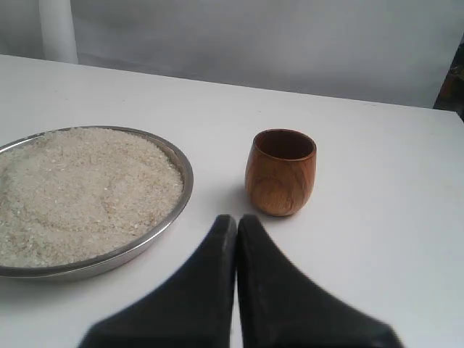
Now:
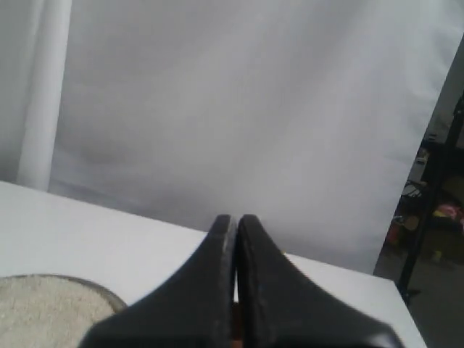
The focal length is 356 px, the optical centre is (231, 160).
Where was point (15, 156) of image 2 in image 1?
[36, 30]
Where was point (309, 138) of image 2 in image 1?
out of view
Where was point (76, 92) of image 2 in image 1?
out of view
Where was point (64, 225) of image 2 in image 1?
[99, 89]
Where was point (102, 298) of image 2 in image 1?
[149, 142]
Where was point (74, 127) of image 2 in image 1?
out of view
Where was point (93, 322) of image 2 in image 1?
[144, 162]
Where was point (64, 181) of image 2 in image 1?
[91, 53]
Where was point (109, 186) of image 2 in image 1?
[137, 52]
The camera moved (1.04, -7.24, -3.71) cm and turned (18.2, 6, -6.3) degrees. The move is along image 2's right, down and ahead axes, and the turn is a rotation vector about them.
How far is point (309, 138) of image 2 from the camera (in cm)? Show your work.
Same point in image 1: out of view, so can't triangulate
Estimated depth ≈ 74.6 cm
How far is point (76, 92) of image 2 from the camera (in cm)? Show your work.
Same point in image 1: out of view, so can't triangulate
Estimated depth ≈ 81.8 cm
